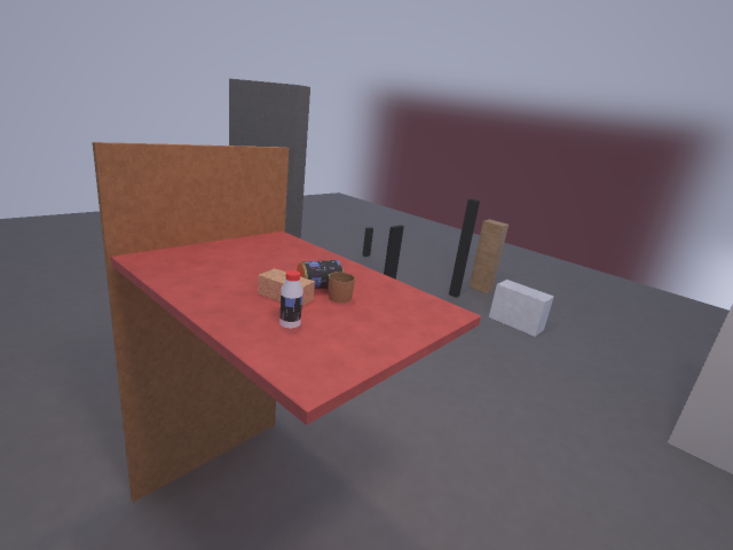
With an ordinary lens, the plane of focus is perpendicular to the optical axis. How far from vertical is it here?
around 21 deg

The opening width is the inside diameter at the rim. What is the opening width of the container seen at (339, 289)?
around 6.3cm

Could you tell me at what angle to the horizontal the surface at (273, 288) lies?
around 90 deg

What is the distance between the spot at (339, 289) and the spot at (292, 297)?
around 18.1cm

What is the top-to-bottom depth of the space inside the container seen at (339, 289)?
around 5.4cm

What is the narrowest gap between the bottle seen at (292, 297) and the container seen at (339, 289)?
around 13.4cm

